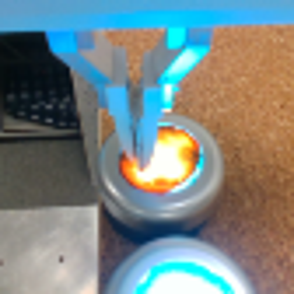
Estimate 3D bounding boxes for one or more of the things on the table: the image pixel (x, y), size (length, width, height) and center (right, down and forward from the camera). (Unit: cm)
- round grey button device: [194, 197]; [6.4, 5.8, 4.1]; [0.7, 2.1, 20.0] cm

